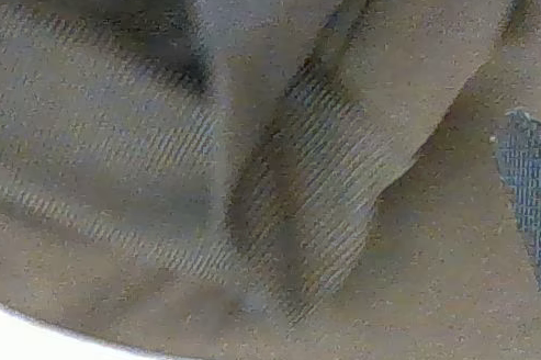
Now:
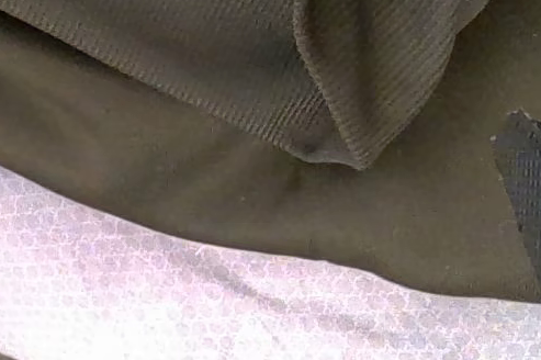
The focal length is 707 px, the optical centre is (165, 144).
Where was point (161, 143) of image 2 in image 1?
[106, 276]
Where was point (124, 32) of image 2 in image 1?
[62, 188]
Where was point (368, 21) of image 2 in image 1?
[288, 200]
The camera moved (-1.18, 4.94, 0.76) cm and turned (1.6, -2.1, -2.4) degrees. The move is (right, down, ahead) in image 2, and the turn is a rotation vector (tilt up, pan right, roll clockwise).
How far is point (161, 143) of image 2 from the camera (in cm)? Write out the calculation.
Match in image 1: (106, 276)
Lens distortion: small
Corrected for the turn = (106, 276) rotated by (-1.6, 2.1, 2.4) degrees = (126, 294)
Shift in y = 294 - 143 = 151 px
Pixels from centre = 294 - 144 = 150 px
Depth = (focal length * move down - pixels from centre * move ahead) / shift = (707 * 4.94 - 150 * 0.76) / 151 = (3492.58 - 114) / 151 = 3378.58 / 151 = 22.4 cm
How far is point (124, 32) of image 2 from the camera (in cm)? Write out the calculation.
Match in image 1: (62, 188)
Lens distortion: small
Corrected for the turn = (62, 188) rotated by (-1.6, 2.1, 2.4) degrees = (86, 204)
Shift in y = 204 - 32 = 172 px
Pixels from centre = 204 - 144 = 60 px
Depth = (focal length * move down - pixels from centre * move ahead) / shift = (707 * 4.94 - 60 * 0.76) / 172 = (3492.58 - 45.6) / 172 = 3446.98 / 172 = 20.0 cm
